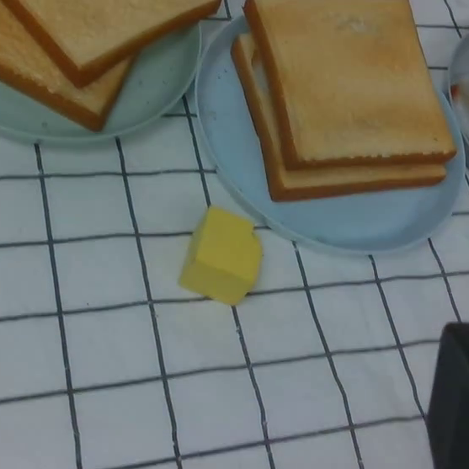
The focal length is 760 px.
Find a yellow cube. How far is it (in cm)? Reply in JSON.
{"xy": [222, 267], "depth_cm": 39.3}
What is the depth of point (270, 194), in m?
0.464
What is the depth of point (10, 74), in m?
0.434
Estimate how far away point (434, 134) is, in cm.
47.0
